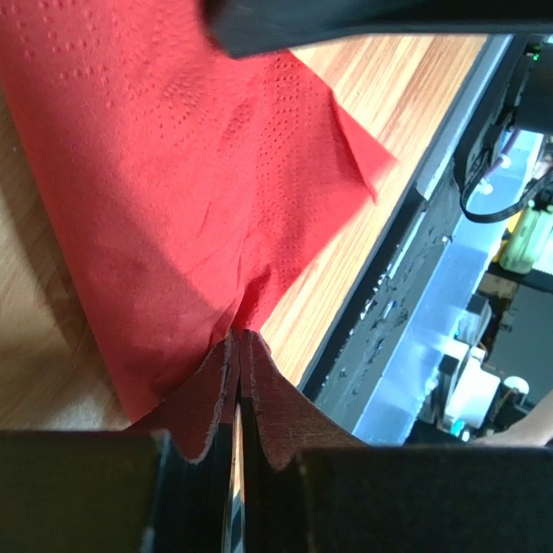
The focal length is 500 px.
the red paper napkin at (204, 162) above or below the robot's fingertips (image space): Above.
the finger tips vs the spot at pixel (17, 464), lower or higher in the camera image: Higher.
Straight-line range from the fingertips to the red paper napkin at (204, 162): 0.06m.
